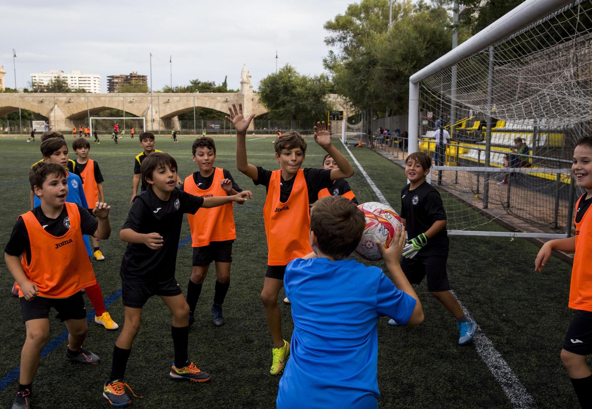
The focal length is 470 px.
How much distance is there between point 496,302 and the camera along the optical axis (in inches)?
192

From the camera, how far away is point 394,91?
88.2 ft

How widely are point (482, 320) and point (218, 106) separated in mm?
68756

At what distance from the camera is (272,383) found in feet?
11.0

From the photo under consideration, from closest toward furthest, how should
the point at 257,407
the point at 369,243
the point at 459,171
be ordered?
the point at 369,243 → the point at 257,407 → the point at 459,171

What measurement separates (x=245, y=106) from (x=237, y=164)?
65958mm

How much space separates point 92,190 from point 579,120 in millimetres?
6545

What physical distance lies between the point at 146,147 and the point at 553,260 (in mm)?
5687

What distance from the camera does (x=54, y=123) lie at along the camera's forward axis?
71.8m

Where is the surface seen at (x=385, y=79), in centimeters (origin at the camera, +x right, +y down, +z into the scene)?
(518, -724, 2734)

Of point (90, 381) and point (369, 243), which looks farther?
point (90, 381)

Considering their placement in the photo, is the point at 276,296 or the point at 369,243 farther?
the point at 276,296

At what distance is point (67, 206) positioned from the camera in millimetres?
3330

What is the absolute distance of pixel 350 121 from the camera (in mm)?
75625

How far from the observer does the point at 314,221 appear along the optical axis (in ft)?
6.26

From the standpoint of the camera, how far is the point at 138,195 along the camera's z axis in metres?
3.24

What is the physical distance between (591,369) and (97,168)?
5713mm

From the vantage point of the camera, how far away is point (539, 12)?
14.3 feet

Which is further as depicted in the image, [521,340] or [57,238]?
[521,340]

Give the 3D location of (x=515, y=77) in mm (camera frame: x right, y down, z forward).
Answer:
(3606, -2083, 7758)

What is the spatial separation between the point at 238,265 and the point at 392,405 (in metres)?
3.45

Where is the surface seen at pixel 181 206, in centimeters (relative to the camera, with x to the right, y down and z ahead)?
(-82, 2, 336)

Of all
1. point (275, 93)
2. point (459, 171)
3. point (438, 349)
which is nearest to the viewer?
point (438, 349)
